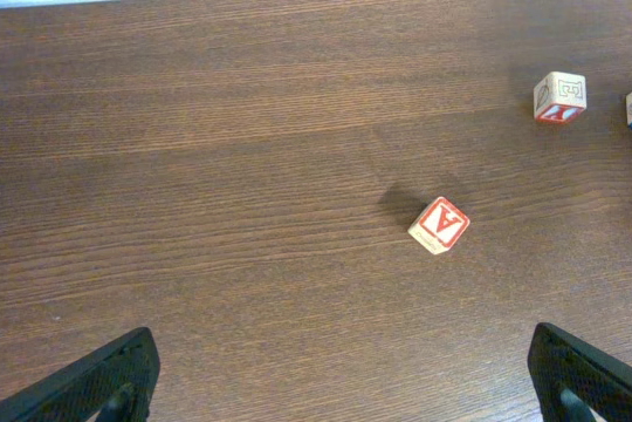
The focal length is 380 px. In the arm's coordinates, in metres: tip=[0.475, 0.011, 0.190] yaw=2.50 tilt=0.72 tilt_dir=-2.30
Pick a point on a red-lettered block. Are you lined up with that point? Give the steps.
Red-lettered block: pixel (440, 224)
Where the gripper would land, going straight down: (325, 325)
Gap right in the picture ≈ 0.083 m
Gap up in the picture ≈ 0.073 m
Picture right, in the arm's axes = (cos(yaw), sin(yaw)) = (cos(2.50), sin(2.50)) = (-0.801, 0.598)
Picture up, in the arm's axes = (-sin(yaw), cos(yaw)) = (-0.598, -0.801)
Move = gap right × picture right + gap up × picture up = 0.083 × (-0.801, 0.598) + 0.073 × (-0.598, -0.801) = (-0.110, -0.009) m
Goal = tip + move = (0.475, 0.011) + (-0.110, -0.009) = (0.365, 0.002) m
Distance to move = √((-0.110)² + (-0.009)²) = 0.110 m
Lined up (within 0.02 m)? 0.110 ≥ 0.02, so no
